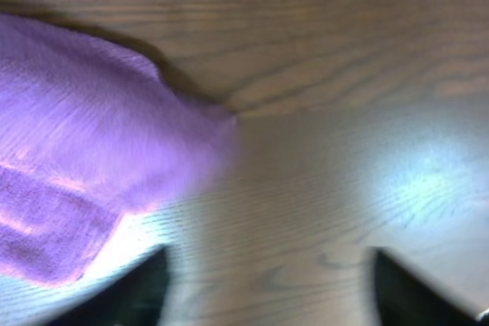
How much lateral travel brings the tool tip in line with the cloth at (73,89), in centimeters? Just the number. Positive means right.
-12.3
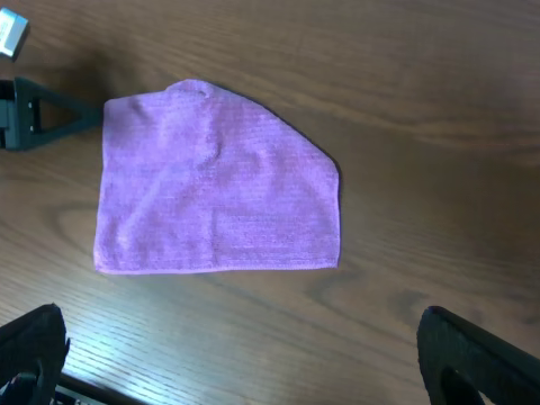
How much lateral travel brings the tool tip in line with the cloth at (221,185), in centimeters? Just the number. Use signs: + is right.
-2.1
